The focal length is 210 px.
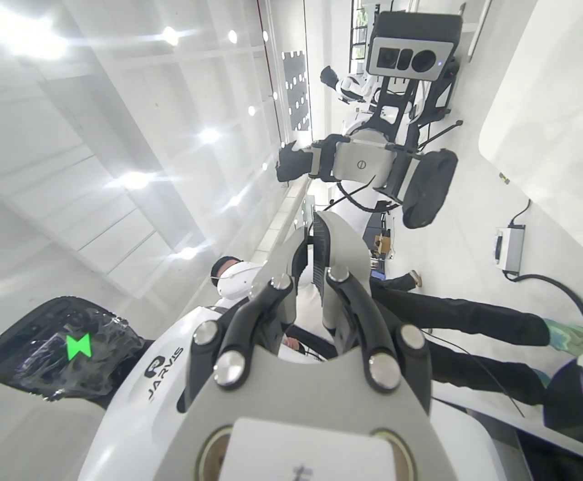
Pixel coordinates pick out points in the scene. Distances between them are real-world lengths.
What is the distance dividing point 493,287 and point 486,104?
1.427 m

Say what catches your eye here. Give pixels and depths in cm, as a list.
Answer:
- power adapter (506, 250): 117.4 cm

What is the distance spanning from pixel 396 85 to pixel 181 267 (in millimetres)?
5265

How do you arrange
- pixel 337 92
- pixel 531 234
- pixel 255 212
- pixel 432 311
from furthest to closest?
pixel 255 212, pixel 337 92, pixel 531 234, pixel 432 311

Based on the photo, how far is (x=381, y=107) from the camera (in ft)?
0.799

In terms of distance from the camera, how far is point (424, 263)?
8.159 ft

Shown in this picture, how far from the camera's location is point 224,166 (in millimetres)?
4856

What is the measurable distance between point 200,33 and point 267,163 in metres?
2.937

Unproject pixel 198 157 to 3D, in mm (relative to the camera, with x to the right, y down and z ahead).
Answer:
(-2387, -1460, 4353)

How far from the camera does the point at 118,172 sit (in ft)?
11.400

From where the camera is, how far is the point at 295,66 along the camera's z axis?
5.754 metres

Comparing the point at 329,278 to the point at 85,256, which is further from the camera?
the point at 85,256

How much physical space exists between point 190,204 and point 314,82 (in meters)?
4.787

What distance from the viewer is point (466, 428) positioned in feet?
1.019

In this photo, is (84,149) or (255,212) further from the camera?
(255,212)

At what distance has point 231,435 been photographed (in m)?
0.048

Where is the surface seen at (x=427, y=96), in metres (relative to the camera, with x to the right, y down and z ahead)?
(1.340, -1.457, 2.293)

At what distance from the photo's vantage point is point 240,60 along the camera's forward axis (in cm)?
482.3
